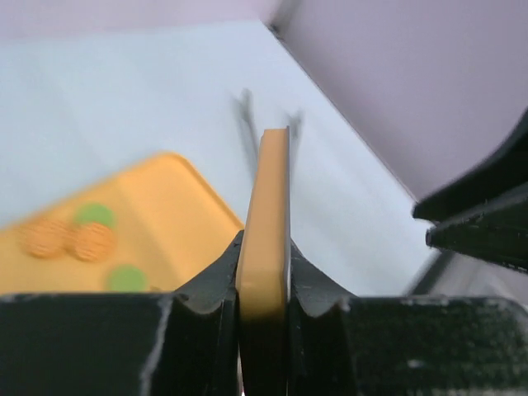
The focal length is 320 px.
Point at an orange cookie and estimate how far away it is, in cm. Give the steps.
Position in the image: (92, 241)
Edge pixels: (92, 223), (92, 261)
Size in the image = 261 - 223 = 38 px
Physical size ~ 4.9 cm
Distance = focal length * physical size / size in the image = 320 * 4.9 / 38 = 41.3 cm
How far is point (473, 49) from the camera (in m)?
0.60
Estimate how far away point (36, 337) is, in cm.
3.2
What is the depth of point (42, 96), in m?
0.48
